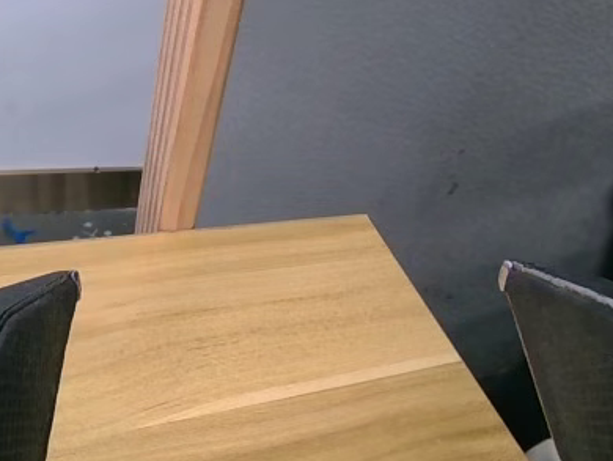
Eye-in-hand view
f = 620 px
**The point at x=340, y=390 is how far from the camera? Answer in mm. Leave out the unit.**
269

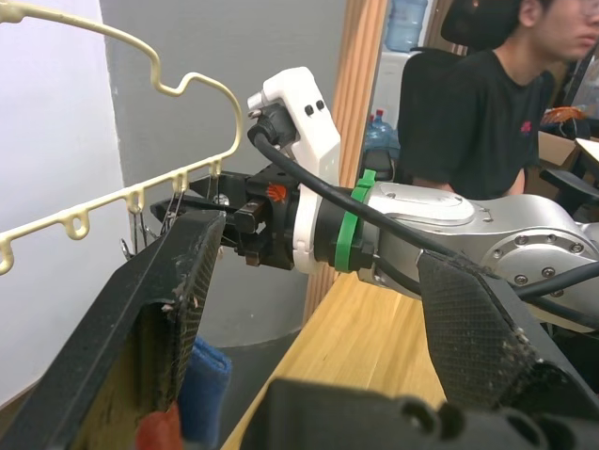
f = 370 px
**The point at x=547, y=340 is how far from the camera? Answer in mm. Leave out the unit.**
63

